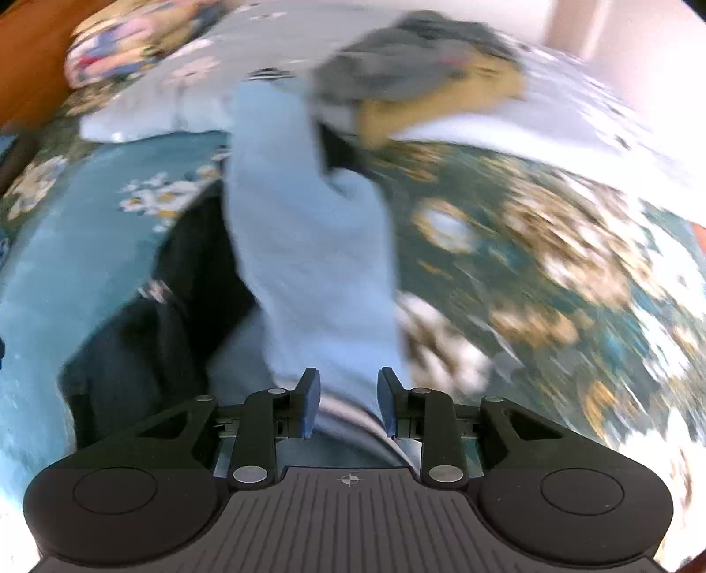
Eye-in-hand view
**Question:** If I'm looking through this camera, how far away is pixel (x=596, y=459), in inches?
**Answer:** 2.0 in.

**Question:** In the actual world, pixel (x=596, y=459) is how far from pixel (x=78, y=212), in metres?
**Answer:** 0.606 m.

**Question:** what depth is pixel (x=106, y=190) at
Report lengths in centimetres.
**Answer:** 39.6 cm.

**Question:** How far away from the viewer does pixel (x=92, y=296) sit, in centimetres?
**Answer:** 31.3 cm.

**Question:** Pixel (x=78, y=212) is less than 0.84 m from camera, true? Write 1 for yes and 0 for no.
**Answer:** 1

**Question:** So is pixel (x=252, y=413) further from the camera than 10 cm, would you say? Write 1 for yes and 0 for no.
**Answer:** 0

